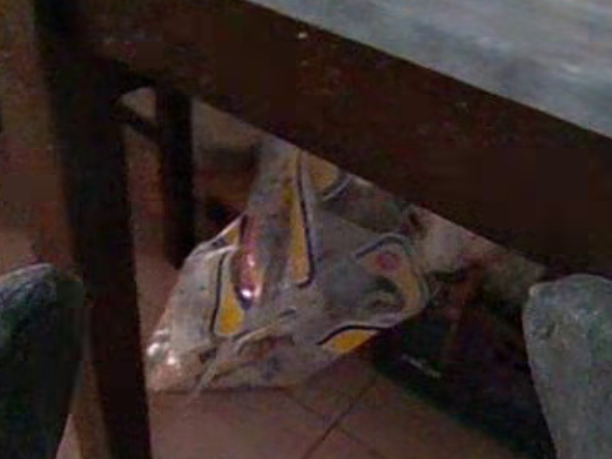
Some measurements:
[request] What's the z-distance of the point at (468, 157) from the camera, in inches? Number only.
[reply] 10.0
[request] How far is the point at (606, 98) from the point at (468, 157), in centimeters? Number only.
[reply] 6.1
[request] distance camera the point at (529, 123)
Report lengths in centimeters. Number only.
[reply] 22.6
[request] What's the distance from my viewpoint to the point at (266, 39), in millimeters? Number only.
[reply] 285
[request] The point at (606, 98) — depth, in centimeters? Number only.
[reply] 20.0
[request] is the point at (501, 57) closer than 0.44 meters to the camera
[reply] Yes
